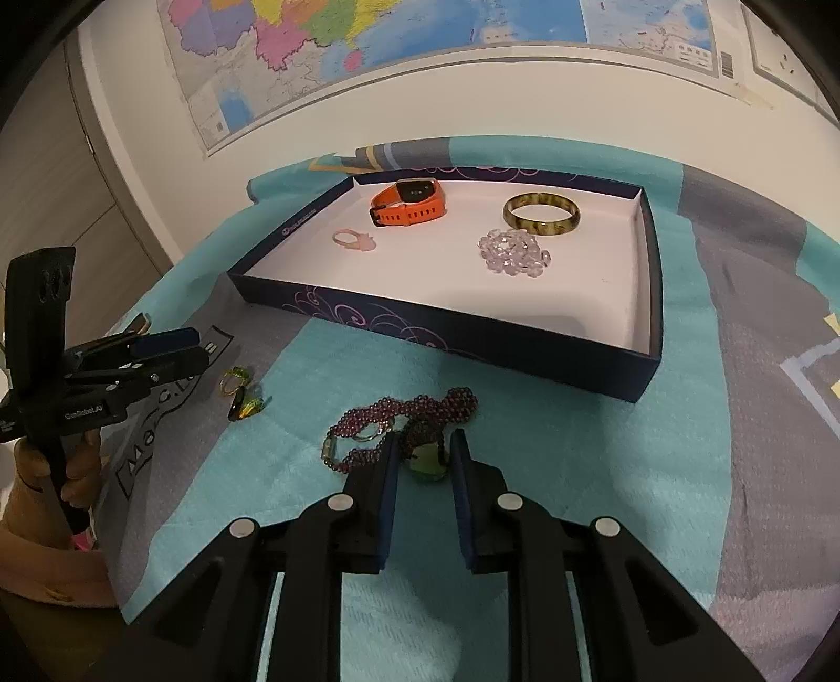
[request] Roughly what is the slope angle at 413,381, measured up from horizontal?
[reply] ~0°.
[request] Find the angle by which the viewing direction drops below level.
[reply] ~46°.
